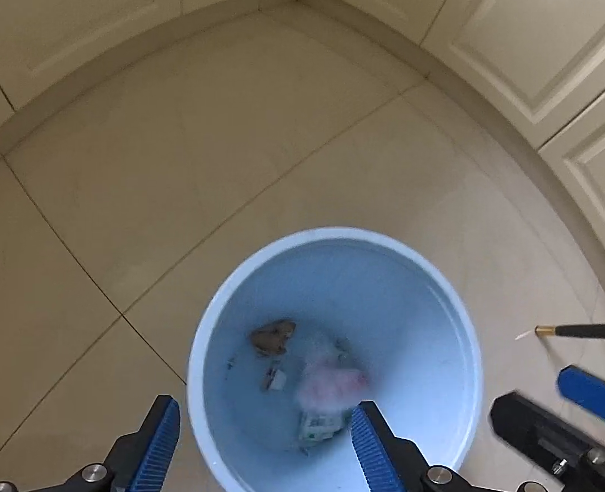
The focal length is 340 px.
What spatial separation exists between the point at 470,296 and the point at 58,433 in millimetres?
679

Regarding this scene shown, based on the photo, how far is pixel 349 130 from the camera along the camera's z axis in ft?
2.08

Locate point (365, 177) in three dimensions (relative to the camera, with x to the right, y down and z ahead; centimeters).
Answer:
(10.9, -12.0, 59.7)

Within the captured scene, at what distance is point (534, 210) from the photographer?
2.290 ft

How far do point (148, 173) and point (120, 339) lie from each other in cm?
26.0

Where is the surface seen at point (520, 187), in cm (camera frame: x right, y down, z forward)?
(51.4, -16.3, 71.4)

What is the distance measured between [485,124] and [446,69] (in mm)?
202

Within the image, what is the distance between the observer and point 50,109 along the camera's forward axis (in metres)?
0.51

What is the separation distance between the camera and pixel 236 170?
1.787ft

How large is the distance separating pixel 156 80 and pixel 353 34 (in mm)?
507

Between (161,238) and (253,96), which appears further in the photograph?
(253,96)

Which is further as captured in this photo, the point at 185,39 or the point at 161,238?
the point at 185,39

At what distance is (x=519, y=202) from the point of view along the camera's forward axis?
691 mm

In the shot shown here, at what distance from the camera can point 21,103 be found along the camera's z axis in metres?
0.49

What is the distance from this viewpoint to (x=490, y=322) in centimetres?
54.9

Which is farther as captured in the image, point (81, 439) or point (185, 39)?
point (185, 39)

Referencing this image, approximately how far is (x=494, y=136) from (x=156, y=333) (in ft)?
2.81

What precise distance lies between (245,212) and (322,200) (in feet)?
0.40

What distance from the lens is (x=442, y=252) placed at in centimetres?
57.9

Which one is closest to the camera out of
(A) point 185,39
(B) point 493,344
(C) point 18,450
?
(C) point 18,450

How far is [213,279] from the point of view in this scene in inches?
18.39

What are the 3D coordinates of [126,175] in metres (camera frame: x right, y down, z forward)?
(-0.272, -0.122, 0.504)

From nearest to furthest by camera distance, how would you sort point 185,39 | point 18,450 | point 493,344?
point 18,450 < point 493,344 < point 185,39
